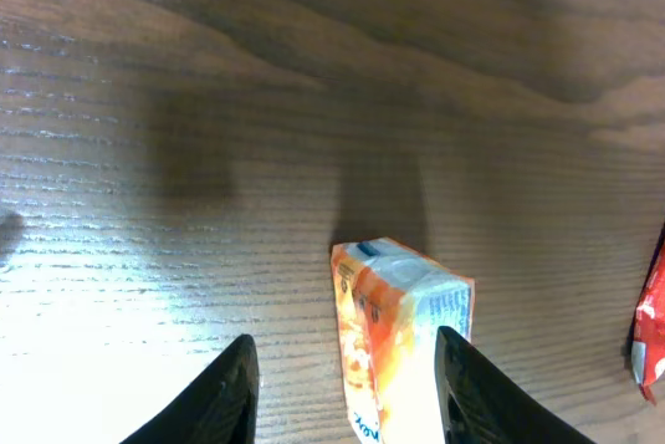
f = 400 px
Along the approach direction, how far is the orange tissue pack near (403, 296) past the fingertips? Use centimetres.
1.7 centimetres.
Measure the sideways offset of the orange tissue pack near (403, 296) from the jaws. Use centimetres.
1.8 centimetres right.
